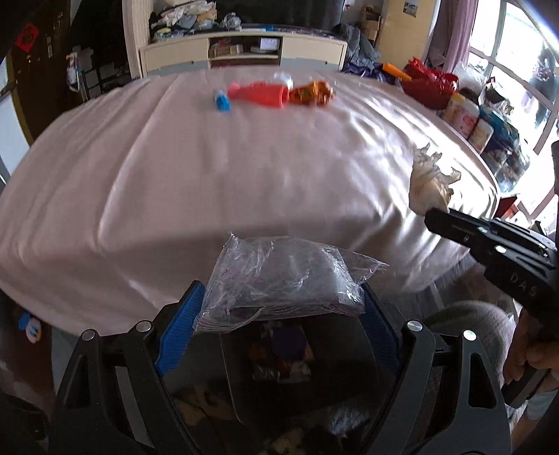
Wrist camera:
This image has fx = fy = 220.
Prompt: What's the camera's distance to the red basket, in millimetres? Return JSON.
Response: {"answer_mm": 383}

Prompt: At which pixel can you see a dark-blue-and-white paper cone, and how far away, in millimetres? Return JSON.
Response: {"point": null, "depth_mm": null}

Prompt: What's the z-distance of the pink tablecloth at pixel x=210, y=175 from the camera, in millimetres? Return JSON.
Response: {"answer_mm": 178}

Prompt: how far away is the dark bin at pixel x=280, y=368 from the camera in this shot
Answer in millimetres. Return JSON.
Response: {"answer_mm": 375}

